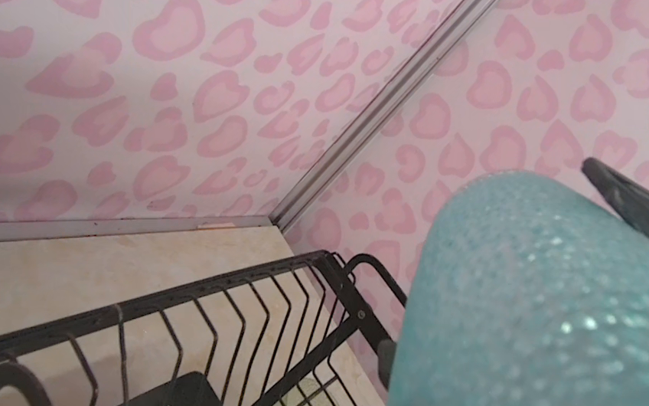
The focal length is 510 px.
<question>How far away from the viewer does the spot at x=122, y=8 sit?</question>
<answer>Estimated at 461 mm.</answer>
<question>Where along the depth axis is the spot at x=464, y=28, counting from the camera?</question>
<answer>761 mm or so.</answer>
<question>How far away from the viewer does the spot at x=34, y=147 sit?</question>
<answer>527 mm.</answer>
<question>Quick sanity check: the spot at x=7, y=236 more than 290 mm out from the camera?</question>
<answer>Yes.</answer>
<question>The spot at x=306, y=117 vs the spot at x=172, y=4: is the first one nearer the camera?</question>
<answer>No.</answer>
<question>how far the spot at x=34, y=147 from the spot at x=275, y=126</question>
<answer>Somewhere around 297 mm.</answer>
<question>how far away is the spot at x=306, y=117 from the spot at x=172, y=4</question>
<answer>They're about 303 mm apart.</answer>
